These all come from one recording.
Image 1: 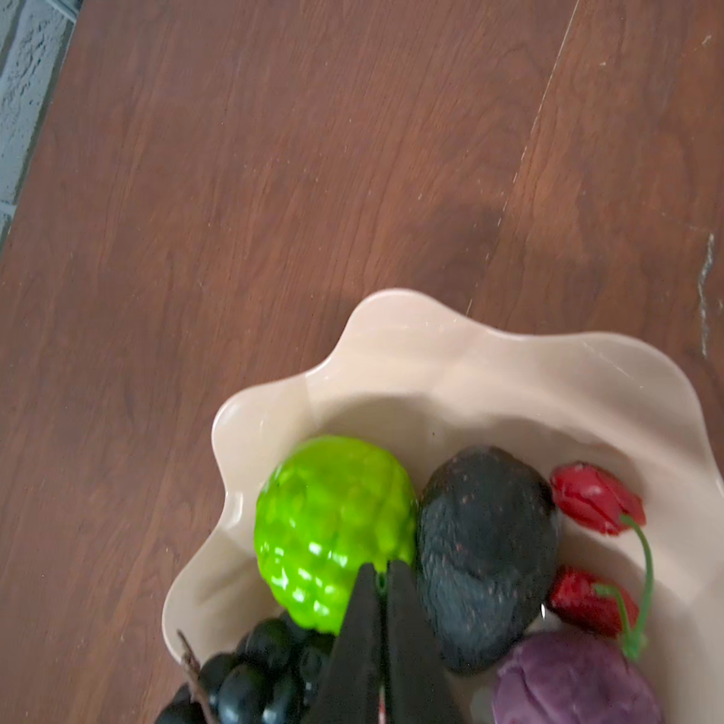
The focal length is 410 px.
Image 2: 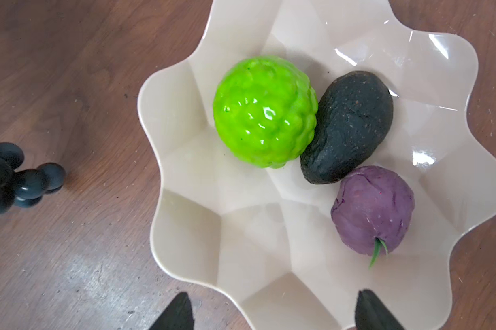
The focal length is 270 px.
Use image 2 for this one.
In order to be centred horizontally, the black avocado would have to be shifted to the left.
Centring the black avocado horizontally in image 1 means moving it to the left.
